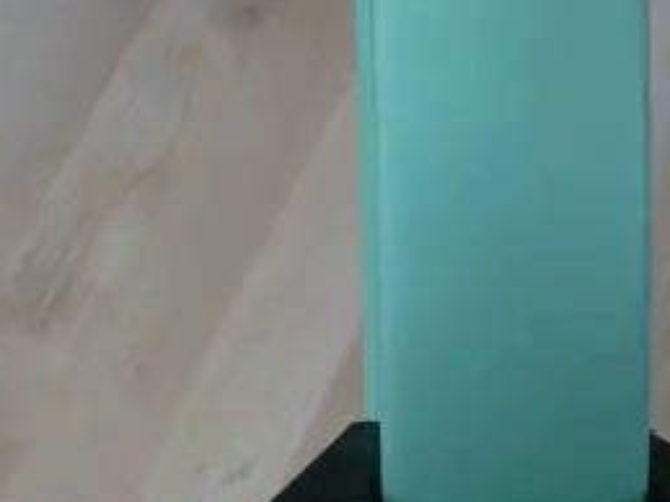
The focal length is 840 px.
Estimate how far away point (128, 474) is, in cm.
29.5
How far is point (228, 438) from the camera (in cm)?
29.3
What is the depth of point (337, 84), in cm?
32.1
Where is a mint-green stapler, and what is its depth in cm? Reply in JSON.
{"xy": [503, 221], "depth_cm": 8.2}
